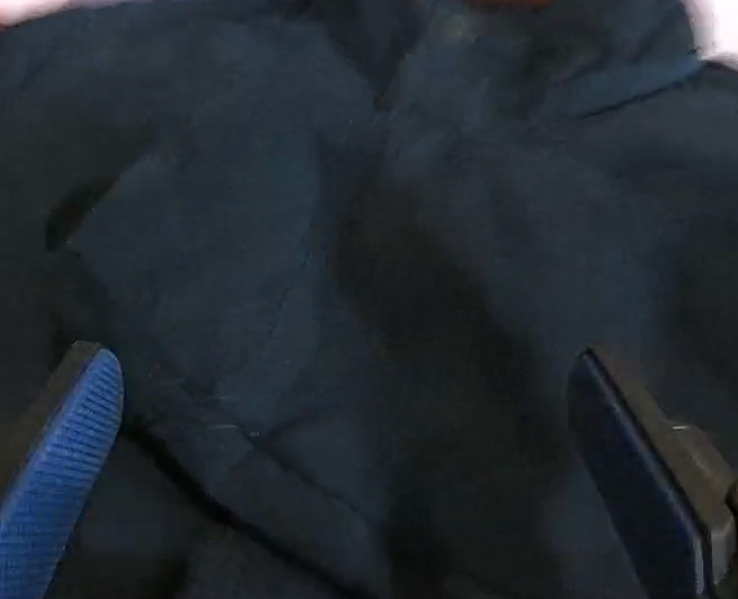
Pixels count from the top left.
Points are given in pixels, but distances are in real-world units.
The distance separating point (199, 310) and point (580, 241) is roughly 4.7 in.
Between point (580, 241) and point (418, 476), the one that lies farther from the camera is point (580, 241).
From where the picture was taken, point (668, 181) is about 9.2 in away.
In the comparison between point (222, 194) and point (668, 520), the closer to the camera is point (668, 520).
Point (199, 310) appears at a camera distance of 8.0 in.
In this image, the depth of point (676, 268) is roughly 8.0 in.
